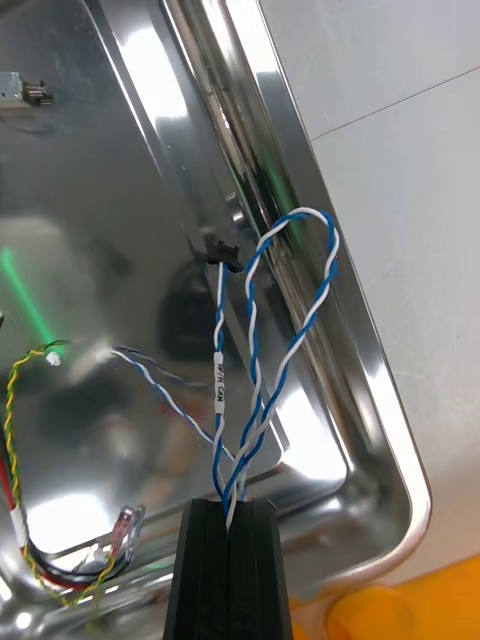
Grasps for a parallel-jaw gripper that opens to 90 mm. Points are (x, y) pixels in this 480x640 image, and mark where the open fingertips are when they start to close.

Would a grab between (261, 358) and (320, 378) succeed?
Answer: No

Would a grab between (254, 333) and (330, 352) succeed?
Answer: No

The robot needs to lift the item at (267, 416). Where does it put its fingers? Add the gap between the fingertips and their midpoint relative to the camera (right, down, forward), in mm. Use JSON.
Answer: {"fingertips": [[233, 383], [303, 410]], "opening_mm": 37, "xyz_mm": [18, 38, 191]}

